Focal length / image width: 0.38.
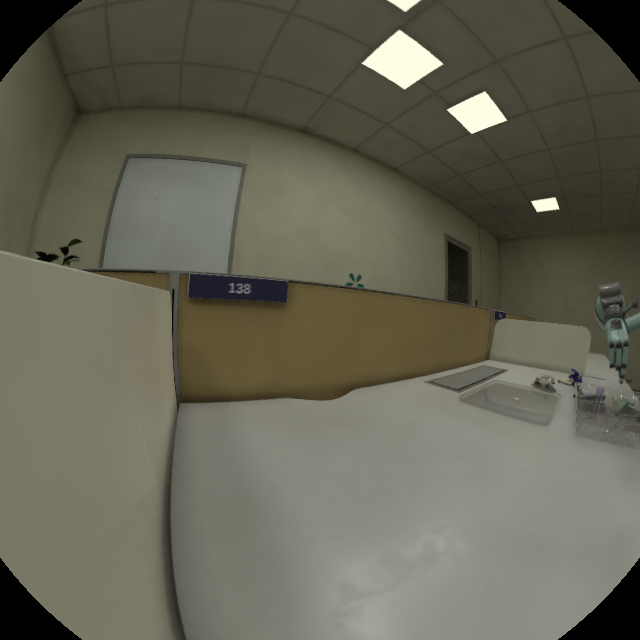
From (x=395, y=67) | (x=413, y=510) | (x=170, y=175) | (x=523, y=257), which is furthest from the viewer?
(x=523, y=257)

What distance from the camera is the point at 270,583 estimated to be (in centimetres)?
10.3

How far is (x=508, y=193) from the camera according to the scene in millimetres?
2195

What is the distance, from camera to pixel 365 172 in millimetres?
2197

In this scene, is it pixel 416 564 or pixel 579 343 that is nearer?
pixel 416 564

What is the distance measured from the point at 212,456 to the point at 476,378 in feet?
2.784

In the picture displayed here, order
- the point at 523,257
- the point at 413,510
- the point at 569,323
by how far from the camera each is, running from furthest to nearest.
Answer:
the point at 523,257 → the point at 569,323 → the point at 413,510

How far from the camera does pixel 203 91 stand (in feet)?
3.737

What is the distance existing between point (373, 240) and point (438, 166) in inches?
49.97

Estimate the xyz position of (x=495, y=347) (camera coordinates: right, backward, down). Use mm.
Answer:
(959, -1064, 150)

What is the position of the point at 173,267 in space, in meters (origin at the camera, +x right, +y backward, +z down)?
(-1.051, -1.475, -0.377)

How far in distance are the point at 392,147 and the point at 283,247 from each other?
1.592 meters

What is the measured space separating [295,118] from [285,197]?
82.0 centimetres

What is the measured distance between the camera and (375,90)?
1.213m

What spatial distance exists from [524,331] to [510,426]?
871mm

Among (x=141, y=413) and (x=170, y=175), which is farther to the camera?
(x=170, y=175)

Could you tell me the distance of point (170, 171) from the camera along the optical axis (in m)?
1.361

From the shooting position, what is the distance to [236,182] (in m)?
1.626

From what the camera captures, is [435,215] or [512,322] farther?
[435,215]

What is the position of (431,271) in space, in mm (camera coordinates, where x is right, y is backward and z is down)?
(1396, -2748, -607)

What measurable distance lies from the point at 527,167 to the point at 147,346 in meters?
3.284

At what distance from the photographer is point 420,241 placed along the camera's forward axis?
262.7cm

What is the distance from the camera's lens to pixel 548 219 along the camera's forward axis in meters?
2.387
